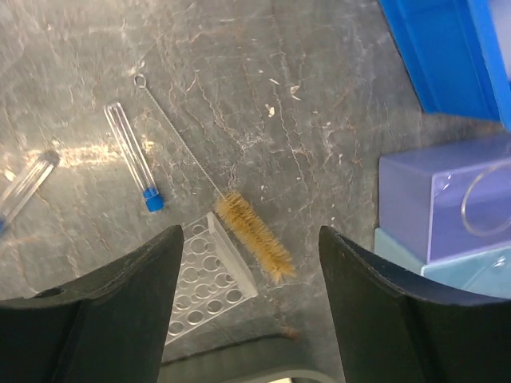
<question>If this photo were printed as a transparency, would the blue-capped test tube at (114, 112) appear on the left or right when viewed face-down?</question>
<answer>right</answer>
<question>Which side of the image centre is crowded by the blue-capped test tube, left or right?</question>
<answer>left</answer>
